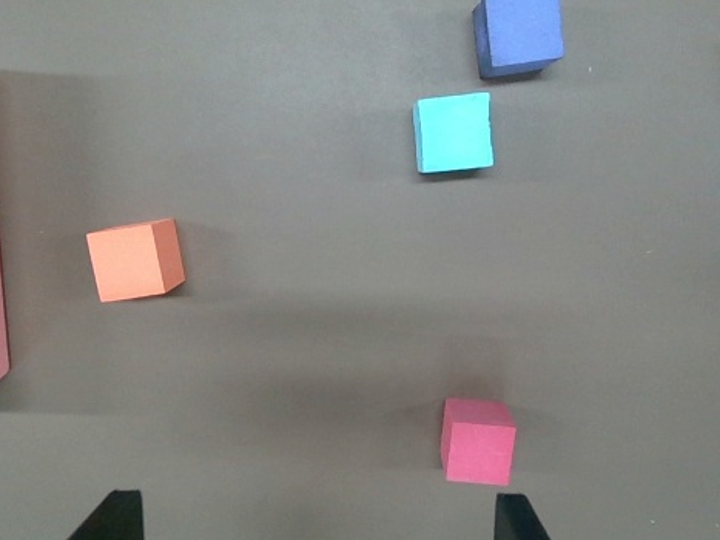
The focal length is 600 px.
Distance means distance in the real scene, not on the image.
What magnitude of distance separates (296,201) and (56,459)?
371 mm

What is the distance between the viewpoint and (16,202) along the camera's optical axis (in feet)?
1.882

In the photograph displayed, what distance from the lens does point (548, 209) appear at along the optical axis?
56.2cm

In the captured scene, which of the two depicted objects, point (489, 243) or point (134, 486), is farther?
point (134, 486)

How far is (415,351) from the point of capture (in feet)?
1.926

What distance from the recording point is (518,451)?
23.69 inches

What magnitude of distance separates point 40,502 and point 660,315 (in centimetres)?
66.4

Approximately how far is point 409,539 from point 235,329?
286 mm

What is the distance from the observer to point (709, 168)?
21.73 inches

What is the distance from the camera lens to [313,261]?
1.888 ft

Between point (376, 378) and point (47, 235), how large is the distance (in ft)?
1.153

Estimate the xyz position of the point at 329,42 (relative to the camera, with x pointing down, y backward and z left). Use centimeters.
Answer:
(-20.5, -54.2, 2.8)

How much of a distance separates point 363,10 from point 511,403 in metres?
0.398

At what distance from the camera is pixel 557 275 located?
0.572 metres

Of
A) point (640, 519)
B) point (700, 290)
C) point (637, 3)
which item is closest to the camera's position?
point (637, 3)

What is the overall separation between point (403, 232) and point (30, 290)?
373mm

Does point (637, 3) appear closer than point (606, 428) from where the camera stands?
Yes

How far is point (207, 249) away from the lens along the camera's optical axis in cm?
57.6

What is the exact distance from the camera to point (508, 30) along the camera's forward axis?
0.480 m

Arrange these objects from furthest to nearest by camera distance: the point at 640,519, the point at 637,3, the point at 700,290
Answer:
the point at 640,519, the point at 700,290, the point at 637,3

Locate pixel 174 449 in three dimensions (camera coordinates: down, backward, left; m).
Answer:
(0.186, -0.611, 0.191)

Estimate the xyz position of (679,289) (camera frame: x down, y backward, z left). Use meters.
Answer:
(0.019, -0.571, -0.307)
